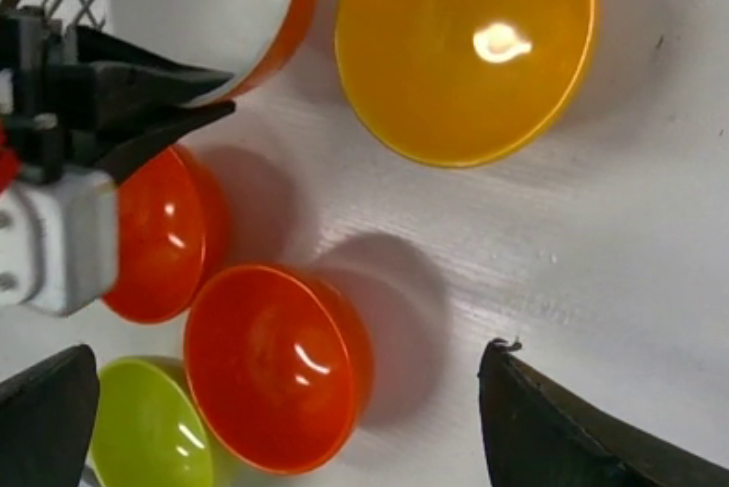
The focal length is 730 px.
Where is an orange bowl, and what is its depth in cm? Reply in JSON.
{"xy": [278, 347], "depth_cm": 40.8}
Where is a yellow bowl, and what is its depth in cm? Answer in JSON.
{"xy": [467, 10], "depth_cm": 32.0}
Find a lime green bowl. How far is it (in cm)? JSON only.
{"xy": [161, 467], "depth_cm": 47.0}
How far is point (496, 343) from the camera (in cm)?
35.7
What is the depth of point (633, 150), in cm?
30.8
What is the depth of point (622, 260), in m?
0.318
